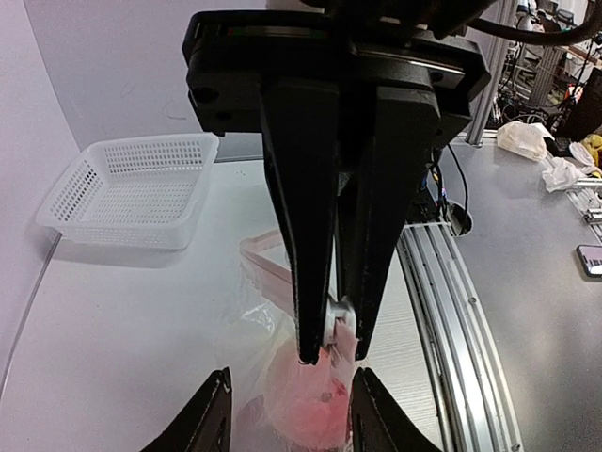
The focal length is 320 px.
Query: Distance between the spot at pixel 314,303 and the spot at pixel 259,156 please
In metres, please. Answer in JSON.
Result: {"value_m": 0.696}
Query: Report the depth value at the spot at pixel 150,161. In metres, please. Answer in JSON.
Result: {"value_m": 0.670}
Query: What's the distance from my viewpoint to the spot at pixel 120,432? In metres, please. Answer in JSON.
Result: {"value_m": 0.333}
